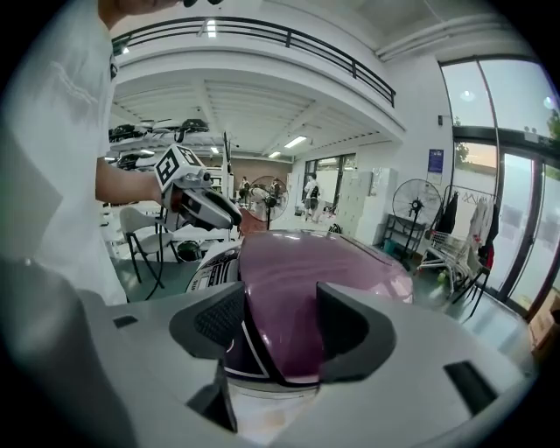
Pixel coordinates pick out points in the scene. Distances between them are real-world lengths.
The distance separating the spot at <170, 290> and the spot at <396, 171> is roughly 14 ft.
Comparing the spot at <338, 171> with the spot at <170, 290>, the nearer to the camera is the spot at <170, 290>.
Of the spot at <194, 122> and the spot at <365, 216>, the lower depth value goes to the spot at <194, 122>.
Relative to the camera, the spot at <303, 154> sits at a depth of 18 ft.
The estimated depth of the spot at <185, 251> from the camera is 5 ft.
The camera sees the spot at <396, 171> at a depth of 7 ft.
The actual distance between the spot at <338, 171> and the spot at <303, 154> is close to 7 ft.
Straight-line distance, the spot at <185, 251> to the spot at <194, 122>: 6 ft.
